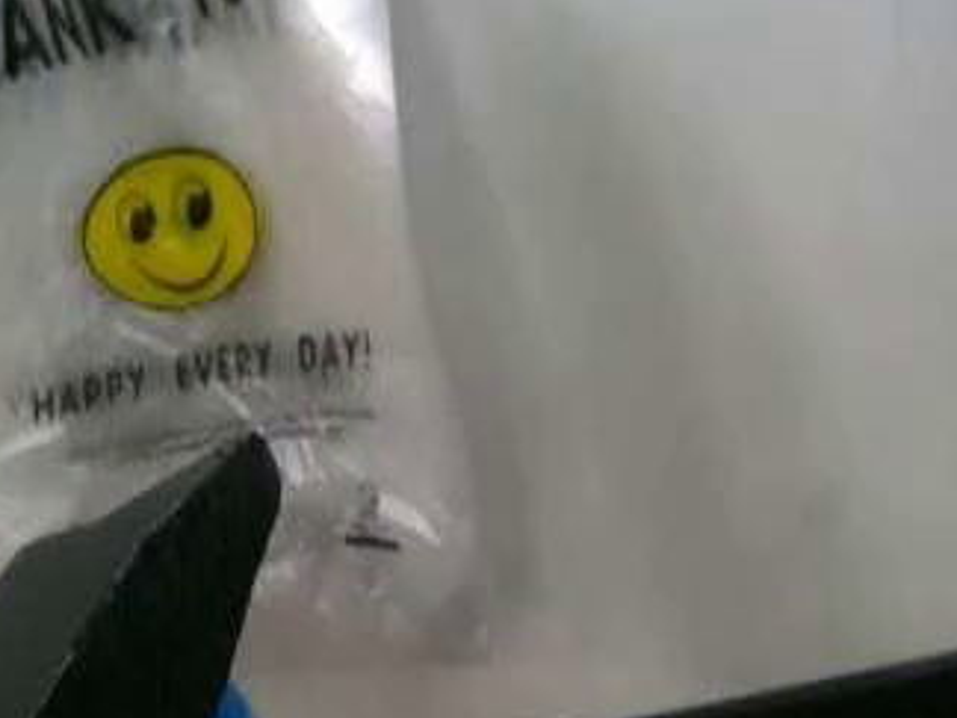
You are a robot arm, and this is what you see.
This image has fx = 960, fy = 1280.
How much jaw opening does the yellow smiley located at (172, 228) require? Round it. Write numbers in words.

nine centimetres

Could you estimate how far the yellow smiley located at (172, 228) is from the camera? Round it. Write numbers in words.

forty-eight centimetres

